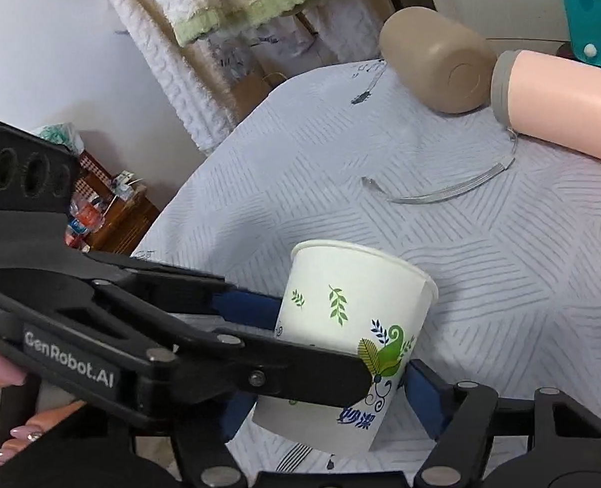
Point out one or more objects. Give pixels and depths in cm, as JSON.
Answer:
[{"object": "white cup", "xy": [351, 329], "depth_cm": 12.2}]

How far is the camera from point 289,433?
128 mm

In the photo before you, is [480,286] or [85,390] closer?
[85,390]

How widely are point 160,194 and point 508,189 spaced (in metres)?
1.453

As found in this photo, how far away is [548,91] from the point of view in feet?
0.578

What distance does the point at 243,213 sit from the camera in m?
0.316

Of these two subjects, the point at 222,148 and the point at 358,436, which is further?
the point at 222,148

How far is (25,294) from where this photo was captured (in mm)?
88

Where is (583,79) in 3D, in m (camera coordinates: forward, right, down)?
(0.159, 0.164, -0.105)

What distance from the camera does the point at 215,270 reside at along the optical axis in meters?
0.284

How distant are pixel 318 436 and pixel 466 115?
0.847 ft

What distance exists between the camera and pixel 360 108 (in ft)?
1.111

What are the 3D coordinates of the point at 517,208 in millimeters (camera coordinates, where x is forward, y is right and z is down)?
(192, 126, -24)

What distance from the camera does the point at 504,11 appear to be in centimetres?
62.2

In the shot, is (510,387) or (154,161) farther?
(154,161)

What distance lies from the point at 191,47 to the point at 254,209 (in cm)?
76.0

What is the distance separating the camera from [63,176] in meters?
0.159

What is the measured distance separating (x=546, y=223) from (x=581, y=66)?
108mm
